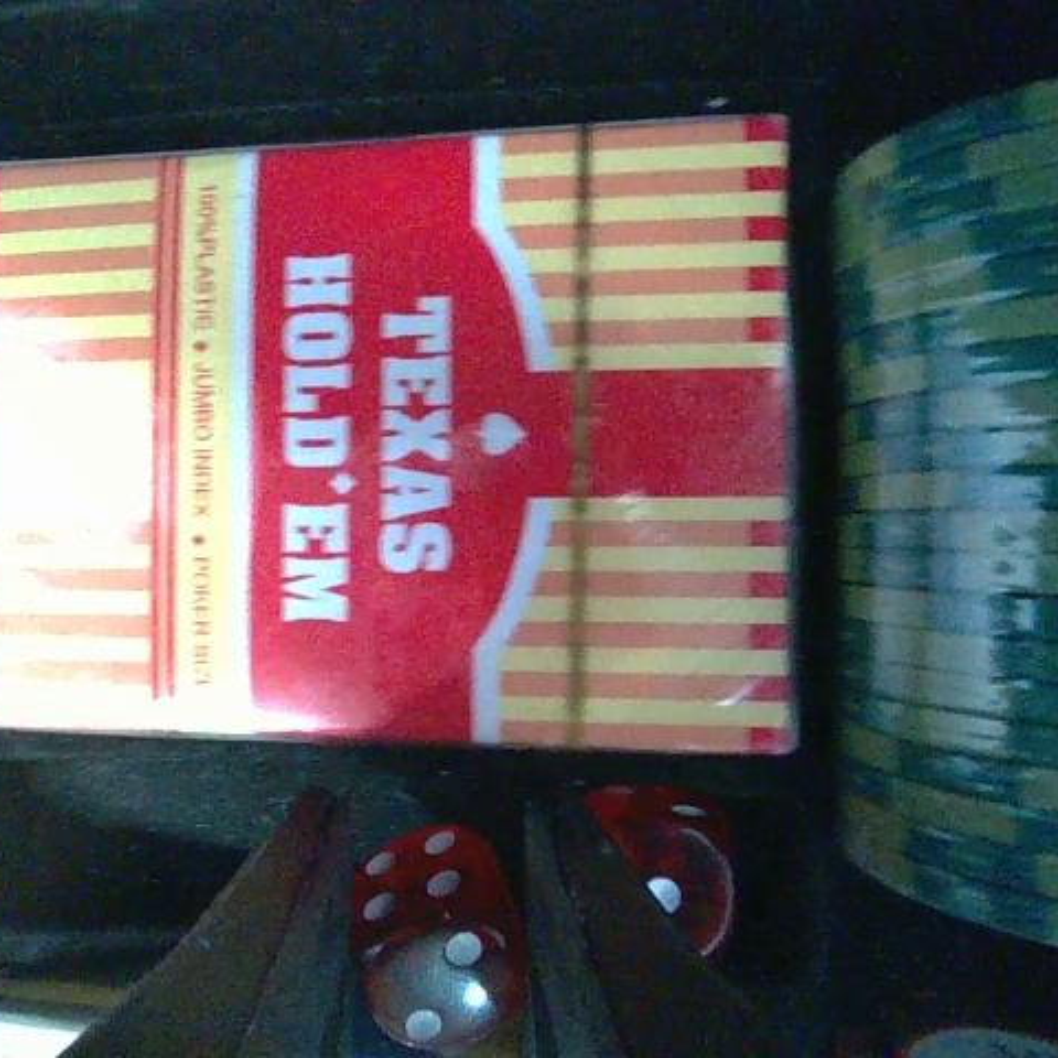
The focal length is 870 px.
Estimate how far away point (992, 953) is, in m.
0.087
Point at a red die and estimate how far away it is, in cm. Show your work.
Position in the image: (437, 926)
Edge pixels: (362, 964), (519, 914)
Apparent size = sqrt((519 - 362)^2 + (964 - 914)^2) = 165 px
Real size ≈ 1.7 cm
Distance from the camera = focal length * real size / apparent size = 870 * 1.7 / 165 = 9.0 cm
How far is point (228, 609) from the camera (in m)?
0.093
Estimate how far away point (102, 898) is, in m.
0.109
